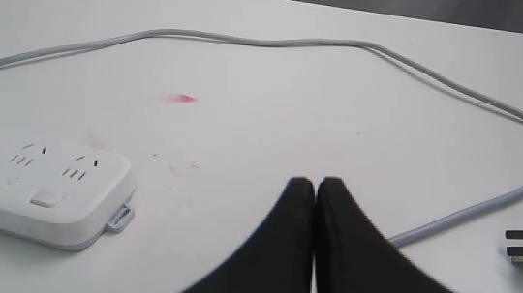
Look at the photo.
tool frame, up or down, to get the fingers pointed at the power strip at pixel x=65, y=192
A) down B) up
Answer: A
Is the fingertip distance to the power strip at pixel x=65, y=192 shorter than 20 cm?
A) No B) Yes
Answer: A
